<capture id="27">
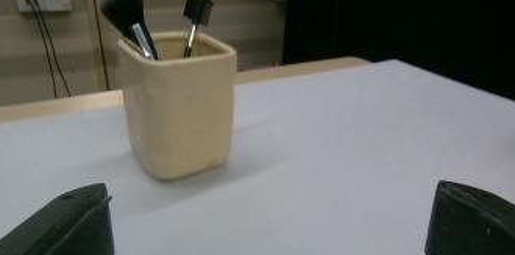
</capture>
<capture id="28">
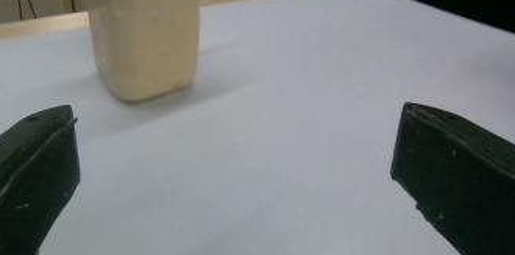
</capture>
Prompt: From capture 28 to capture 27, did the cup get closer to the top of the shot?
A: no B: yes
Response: A

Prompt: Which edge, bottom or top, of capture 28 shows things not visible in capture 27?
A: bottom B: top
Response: A

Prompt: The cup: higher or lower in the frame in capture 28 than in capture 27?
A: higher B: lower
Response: A

